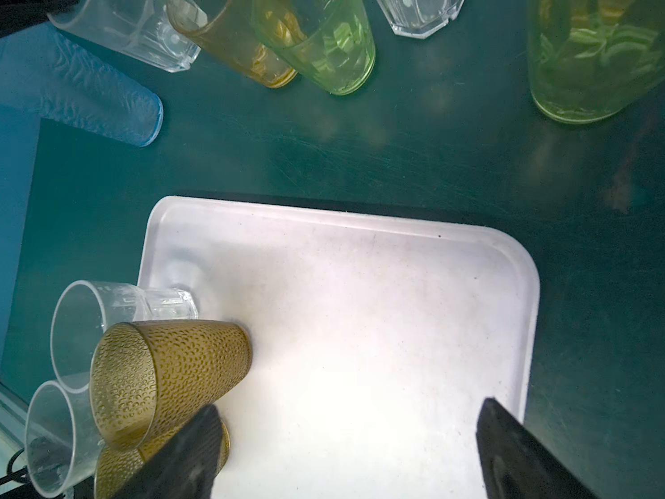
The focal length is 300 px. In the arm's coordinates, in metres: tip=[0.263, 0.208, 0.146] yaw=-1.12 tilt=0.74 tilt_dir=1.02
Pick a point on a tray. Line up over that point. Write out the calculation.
Tray: at (386, 311)
Where the gripper would land: (421, 347)
Offset right in the picture ≈ -0.024 m
Offset up in the picture ≈ 0.023 m
Picture right, in the arm's axes = (cos(yaw), sin(yaw)) = (cos(-1.12), sin(-1.12)) = (0.436, -0.900)
Picture up, in the arm's axes = (-sin(yaw), cos(yaw)) = (0.900, 0.436)
Move = offset right × picture right + offset up × picture up = -0.024 × (0.436, -0.900) + 0.023 × (0.900, 0.436) = (0.010, 0.032) m
New position = tip + move = (0.263, 0.208) + (0.010, 0.032) = (0.273, 0.240) m
Length of the move = √(0.010² + 0.032²) = 0.034 m
Lined up to begin with (within 0.02 m)? 0.034 ≥ 0.02, so no
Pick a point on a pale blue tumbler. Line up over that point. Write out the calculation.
Pale blue tumbler: at (34, 71)
Where the gripper would land: (421, 347)
Offset right in the picture ≈ -0.305 m
Offset up in the picture ≈ 0.219 m
Picture right, in the arm's axes = (cos(yaw), sin(yaw)) = (cos(-1.12), sin(-1.12)) = (0.436, -0.900)
Picture up, in the arm's axes = (-sin(yaw), cos(yaw)) = (0.900, 0.436)
Move = offset right × picture right + offset up × picture up = -0.305 × (0.436, -0.900) + 0.219 × (0.900, 0.436) = (0.064, 0.370) m
New position = tip + move = (0.263, 0.208) + (0.064, 0.370) = (0.327, 0.578) m
Length of the move = √(0.064² + 0.370²) = 0.375 m
Lined up to begin with (within 0.02 m)? 0.375 ≥ 0.02, so no
